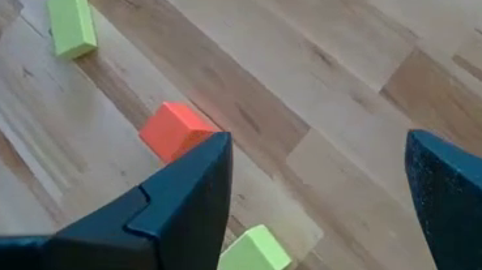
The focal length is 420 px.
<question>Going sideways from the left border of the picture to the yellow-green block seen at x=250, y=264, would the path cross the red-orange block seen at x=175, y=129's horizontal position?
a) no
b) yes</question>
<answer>b</answer>
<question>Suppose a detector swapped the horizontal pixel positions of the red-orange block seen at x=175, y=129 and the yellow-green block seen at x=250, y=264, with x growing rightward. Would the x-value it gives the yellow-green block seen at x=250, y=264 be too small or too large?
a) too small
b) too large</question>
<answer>a</answer>
